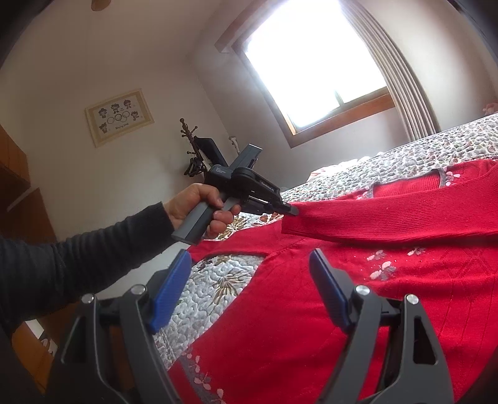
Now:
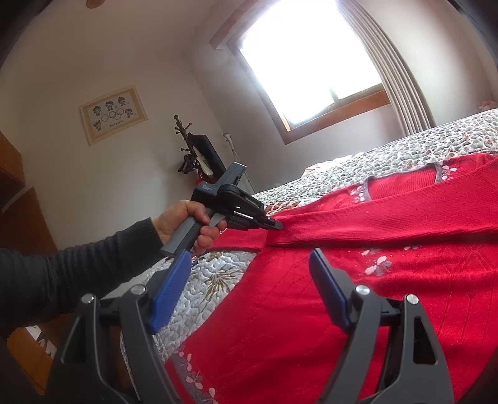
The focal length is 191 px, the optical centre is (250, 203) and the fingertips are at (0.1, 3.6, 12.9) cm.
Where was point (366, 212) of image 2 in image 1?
[371, 216]
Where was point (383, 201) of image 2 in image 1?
[388, 205]
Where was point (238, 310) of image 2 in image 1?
[246, 314]
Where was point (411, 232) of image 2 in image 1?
[414, 235]
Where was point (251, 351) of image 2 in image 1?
[258, 352]
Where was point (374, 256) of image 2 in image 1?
[379, 261]
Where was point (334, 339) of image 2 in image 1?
[339, 341]
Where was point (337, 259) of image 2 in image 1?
[344, 263]
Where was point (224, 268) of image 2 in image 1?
[231, 272]
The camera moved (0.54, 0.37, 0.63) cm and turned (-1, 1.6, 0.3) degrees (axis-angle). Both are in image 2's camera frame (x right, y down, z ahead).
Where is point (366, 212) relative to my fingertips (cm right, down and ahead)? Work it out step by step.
Match in image 1: (371, 216)
Lens distortion: too large to triangulate
Depth ≈ 26.1 cm
Right of the camera ≈ 18.2 cm
Down from the camera ≈ 1.4 cm
From the fingertips = (right, down, depth) - fingertips = (18.2, 1.4, 26.1) - (0.1, 3.6, 12.9) = (18.1, -2.2, 13.2) cm
Between the fingers? no
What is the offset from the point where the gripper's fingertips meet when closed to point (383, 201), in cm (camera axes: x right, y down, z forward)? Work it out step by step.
Match in image 1: (388, 205)
Lens distortion: too large to triangulate
Depth ≈ 24.9 cm
Right of the camera ≈ 21.1 cm
Down from the camera ≈ -0.4 cm
From the fingertips = (right, down, depth) - fingertips = (21.1, -0.4, 24.9) - (0.1, 3.6, 12.9) = (21.0, -4.0, 12.0) cm
Between the fingers? no
